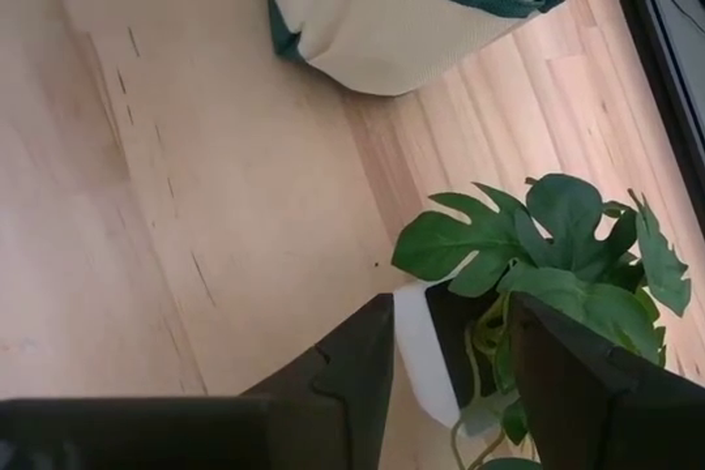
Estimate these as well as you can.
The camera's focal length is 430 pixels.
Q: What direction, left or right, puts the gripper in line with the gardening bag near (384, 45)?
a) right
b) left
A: b)
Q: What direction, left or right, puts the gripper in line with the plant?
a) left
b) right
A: b)
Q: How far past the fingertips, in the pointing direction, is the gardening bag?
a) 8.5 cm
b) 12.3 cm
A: b)
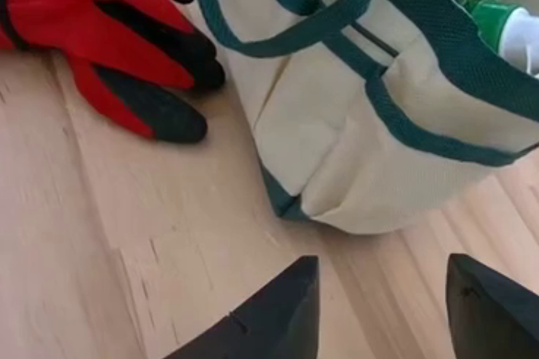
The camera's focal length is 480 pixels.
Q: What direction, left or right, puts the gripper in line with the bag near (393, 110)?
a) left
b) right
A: b)
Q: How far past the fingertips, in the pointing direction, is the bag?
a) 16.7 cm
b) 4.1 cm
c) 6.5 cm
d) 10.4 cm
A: d)
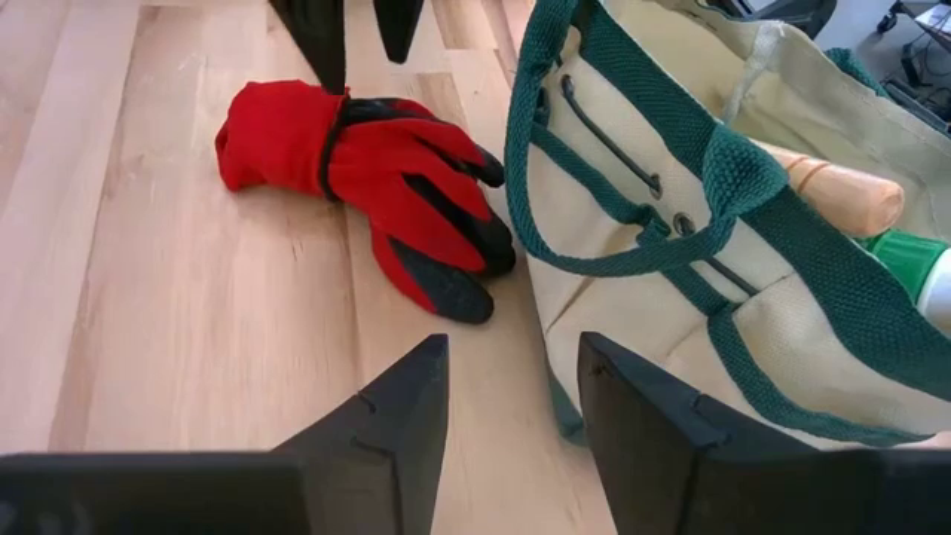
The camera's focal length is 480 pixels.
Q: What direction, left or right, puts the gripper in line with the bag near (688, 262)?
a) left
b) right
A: b)
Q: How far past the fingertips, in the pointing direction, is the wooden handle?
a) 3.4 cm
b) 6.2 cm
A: a)
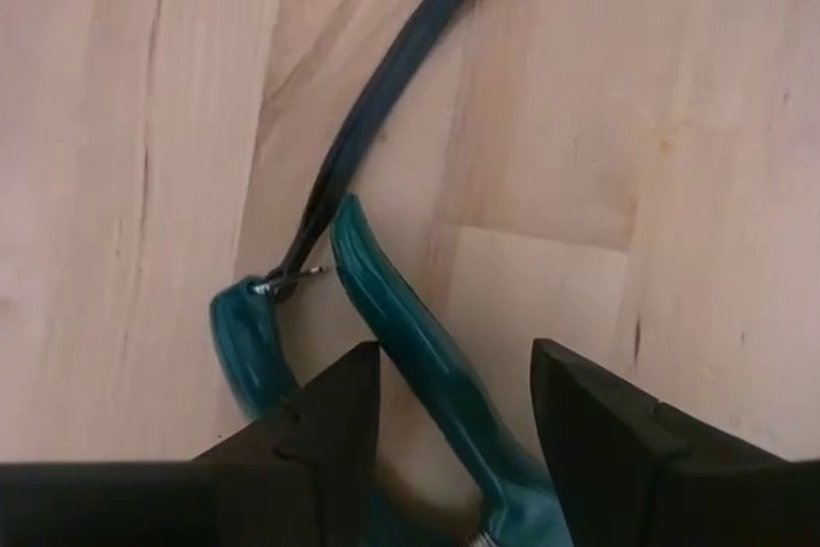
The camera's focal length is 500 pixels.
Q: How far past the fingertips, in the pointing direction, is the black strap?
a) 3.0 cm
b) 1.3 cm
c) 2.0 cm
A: a)
